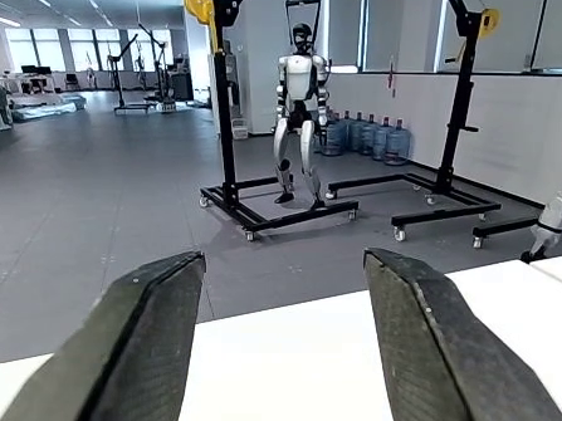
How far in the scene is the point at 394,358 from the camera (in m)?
0.077

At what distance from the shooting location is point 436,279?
2.85 inches

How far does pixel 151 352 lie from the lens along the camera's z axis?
66mm

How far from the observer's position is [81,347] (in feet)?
0.190

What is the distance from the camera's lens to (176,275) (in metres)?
0.080

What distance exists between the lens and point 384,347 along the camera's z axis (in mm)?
83

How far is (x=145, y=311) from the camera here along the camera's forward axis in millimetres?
65

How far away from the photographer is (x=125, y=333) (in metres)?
0.060
